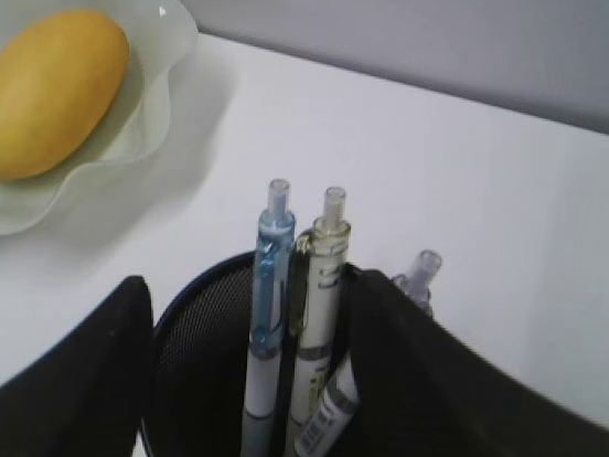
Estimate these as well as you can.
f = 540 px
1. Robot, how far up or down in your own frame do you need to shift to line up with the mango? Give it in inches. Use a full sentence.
The TCP, moving up or down in the tool frame to center on the mango, needs to go 0.3 inches up.
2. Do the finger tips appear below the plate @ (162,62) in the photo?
Yes.
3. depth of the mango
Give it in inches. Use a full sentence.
Seen from the camera, the mango lies at a depth of 11.0 inches.
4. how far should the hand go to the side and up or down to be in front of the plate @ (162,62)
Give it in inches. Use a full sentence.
Getting the TCP in line with the plate takes 1.8 inches left and 0.7 inches up.
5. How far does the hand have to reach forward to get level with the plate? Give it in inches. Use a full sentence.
The along-axis distance from the fingertips to the plate works out to 8.4 inches.
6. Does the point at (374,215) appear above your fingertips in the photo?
Yes.
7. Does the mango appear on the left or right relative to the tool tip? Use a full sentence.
For alignment with the mango, the direction of travel is left.
